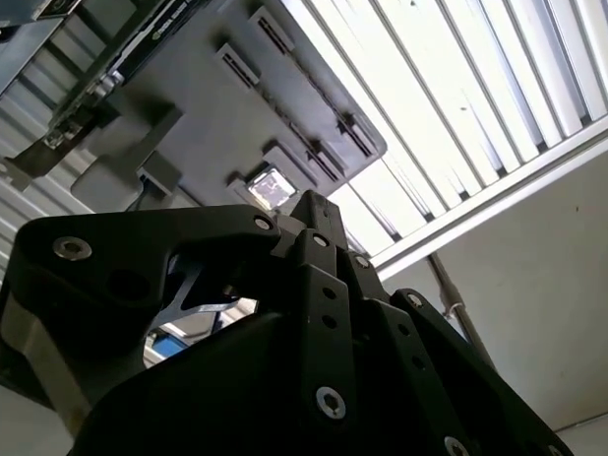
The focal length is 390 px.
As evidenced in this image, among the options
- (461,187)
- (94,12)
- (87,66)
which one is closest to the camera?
(94,12)

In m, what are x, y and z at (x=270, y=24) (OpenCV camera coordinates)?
(-0.024, -0.147, 0.279)

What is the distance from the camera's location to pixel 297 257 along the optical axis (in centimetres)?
10.5

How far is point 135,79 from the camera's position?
0.311 m

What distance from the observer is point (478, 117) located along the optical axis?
1.129ft

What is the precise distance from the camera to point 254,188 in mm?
354

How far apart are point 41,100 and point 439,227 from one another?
1.272 ft

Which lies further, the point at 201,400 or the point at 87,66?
the point at 87,66

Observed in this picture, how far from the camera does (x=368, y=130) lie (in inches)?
13.33

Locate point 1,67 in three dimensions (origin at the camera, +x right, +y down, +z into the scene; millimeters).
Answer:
(-238, -126, 300)

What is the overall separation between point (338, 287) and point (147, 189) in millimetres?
268

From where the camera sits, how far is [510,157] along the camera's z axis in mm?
365

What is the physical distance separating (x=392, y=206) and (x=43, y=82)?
32.8 centimetres

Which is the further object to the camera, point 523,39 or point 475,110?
point 475,110

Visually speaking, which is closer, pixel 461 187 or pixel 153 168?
pixel 153 168

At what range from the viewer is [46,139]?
259 millimetres

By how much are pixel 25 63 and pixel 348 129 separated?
26.5 cm

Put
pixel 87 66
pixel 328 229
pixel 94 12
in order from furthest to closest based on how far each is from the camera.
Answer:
pixel 87 66, pixel 94 12, pixel 328 229

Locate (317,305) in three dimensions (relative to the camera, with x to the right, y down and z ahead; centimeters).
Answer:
(0.3, 1.7, 8.5)

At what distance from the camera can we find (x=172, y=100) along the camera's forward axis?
0.321 meters

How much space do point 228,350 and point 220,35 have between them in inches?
11.15

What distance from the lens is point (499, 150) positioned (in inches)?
14.24

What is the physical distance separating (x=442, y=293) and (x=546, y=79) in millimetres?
365
